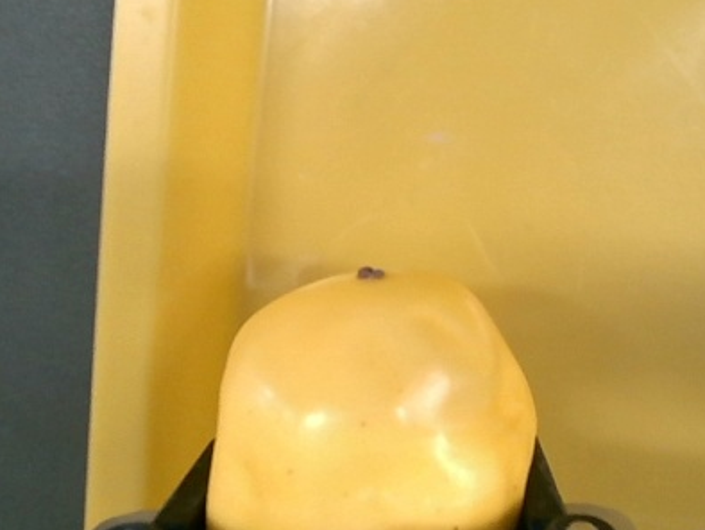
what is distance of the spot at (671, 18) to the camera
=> About 6.1 inches
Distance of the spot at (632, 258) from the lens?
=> About 6.6 inches
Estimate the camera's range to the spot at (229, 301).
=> About 7.1 inches
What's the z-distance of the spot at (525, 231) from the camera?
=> About 6.7 inches
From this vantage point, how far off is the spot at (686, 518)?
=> About 7.1 inches
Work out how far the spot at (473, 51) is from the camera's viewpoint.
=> About 6.5 inches
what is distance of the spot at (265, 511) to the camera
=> About 4.8 inches
